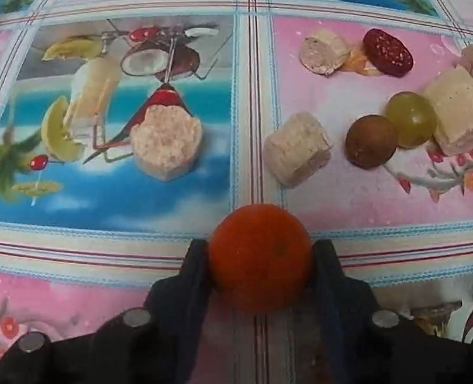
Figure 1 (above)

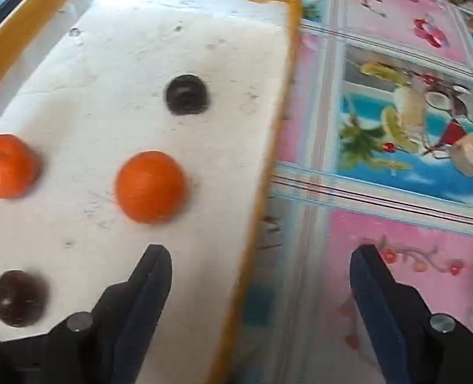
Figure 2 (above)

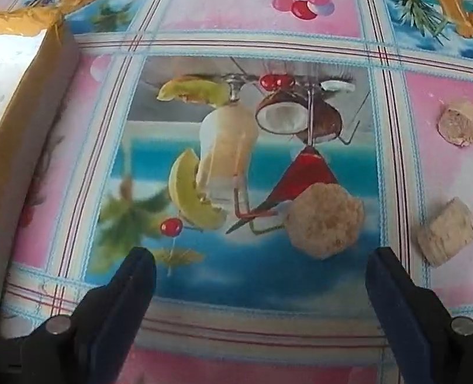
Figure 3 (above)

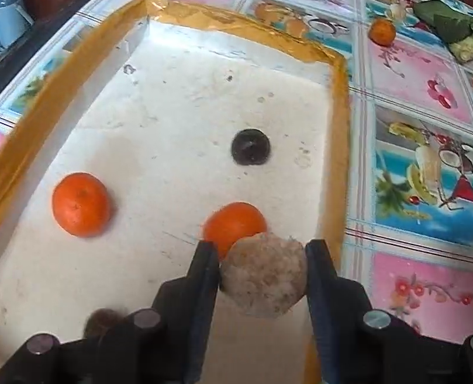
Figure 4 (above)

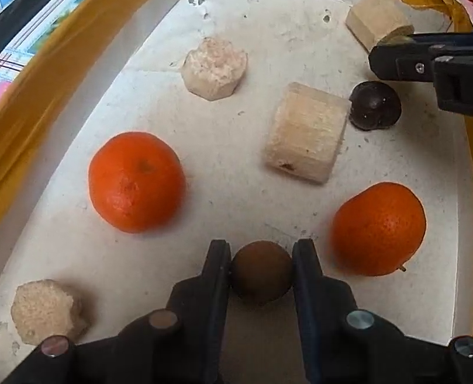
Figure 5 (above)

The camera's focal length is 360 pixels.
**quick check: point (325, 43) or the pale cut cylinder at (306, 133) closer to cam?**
The pale cut cylinder at (306, 133)

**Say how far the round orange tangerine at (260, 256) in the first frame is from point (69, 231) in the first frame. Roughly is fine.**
79 millimeters

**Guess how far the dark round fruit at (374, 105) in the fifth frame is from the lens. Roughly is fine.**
154 millimeters

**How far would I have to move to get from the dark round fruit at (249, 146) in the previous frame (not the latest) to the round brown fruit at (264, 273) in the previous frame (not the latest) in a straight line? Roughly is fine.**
132 millimeters

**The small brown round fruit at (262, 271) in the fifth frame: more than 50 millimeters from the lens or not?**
Yep

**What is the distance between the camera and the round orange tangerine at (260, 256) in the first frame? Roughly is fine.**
104 millimeters

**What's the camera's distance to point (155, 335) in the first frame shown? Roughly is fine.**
79 millimeters

